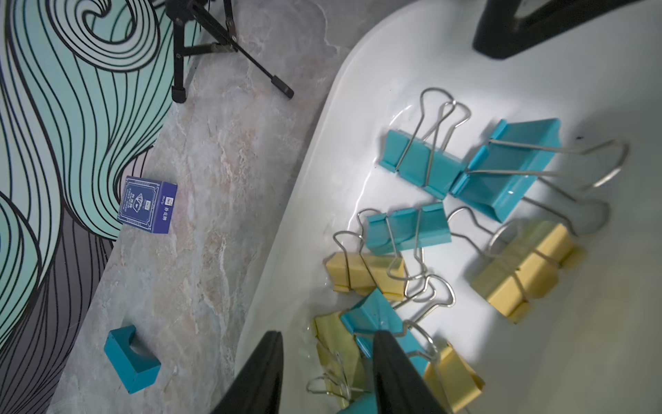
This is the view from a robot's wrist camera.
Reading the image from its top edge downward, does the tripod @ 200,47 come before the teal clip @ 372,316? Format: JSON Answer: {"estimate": "yes"}
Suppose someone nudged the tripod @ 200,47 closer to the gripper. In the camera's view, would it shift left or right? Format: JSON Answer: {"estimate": "right"}
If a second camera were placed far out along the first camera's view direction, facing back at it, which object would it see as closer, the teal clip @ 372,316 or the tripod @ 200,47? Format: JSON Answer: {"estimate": "the tripod"}
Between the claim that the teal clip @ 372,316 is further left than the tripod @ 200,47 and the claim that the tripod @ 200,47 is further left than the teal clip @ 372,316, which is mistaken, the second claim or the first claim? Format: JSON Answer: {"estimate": "the first claim"}
